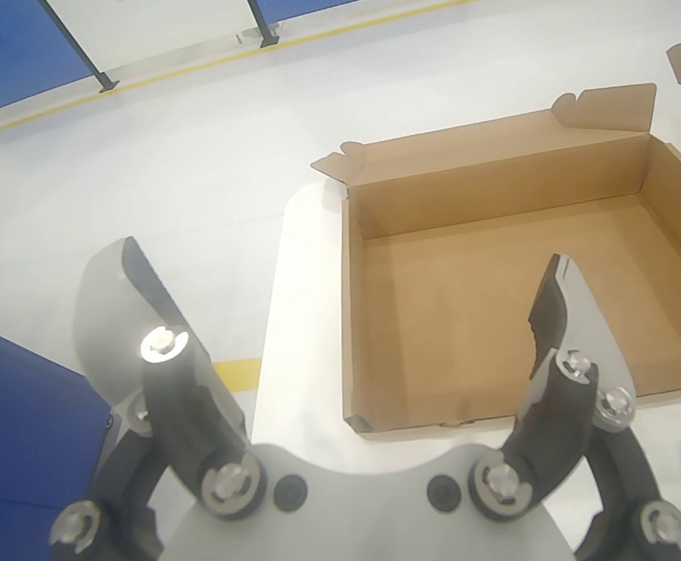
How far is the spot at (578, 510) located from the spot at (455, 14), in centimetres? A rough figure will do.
Around 302 cm, point to point.

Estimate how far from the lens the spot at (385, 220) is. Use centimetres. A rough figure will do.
It's roughly 40 cm from the lens.

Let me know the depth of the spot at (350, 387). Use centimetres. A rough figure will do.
The spot at (350, 387) sits about 26 cm away.

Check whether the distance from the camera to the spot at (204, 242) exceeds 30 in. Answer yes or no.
Yes.

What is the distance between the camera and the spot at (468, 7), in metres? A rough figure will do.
That's 2.35 m.

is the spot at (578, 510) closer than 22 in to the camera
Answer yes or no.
Yes.

